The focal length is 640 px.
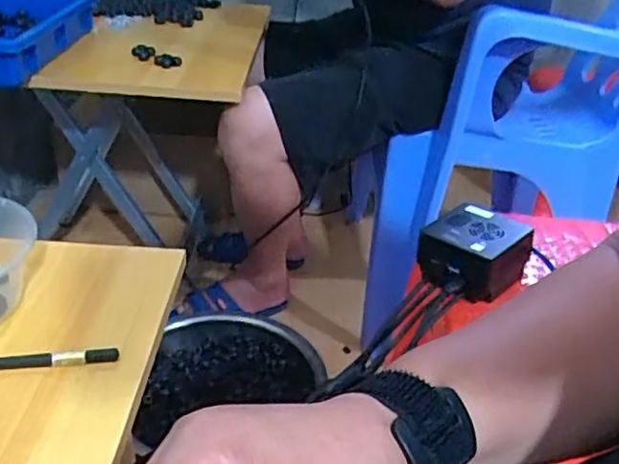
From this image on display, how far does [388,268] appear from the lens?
1.109 metres

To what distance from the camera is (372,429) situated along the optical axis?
22.7 centimetres

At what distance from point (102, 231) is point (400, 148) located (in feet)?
2.348

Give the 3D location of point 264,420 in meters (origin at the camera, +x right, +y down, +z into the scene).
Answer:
(-0.016, 0.065, 0.220)

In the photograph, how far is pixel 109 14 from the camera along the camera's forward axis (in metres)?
1.025

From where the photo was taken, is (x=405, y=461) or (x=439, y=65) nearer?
(x=405, y=461)

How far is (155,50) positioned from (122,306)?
55.6cm

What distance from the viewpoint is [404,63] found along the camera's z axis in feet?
2.976

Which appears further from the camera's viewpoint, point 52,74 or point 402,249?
point 402,249

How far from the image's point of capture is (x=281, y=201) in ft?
3.225

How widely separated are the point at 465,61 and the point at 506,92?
10.5 centimetres

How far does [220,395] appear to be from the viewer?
96.5cm

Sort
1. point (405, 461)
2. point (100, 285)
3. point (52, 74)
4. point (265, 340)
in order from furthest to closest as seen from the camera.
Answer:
point (265, 340), point (52, 74), point (100, 285), point (405, 461)

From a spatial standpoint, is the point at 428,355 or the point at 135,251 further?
the point at 135,251

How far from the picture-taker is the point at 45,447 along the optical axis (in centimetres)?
35.2

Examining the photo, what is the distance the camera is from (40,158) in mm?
1202

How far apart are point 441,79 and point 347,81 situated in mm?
153

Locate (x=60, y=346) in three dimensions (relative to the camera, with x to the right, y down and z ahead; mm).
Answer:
(-166, 77, 428)

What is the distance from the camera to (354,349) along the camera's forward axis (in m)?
1.140

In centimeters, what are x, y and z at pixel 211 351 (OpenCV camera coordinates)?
(-15.4, 18.8, 100.7)

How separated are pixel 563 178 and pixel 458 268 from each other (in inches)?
24.74

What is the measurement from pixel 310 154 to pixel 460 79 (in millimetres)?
241

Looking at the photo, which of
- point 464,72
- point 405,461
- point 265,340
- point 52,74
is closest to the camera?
point 405,461
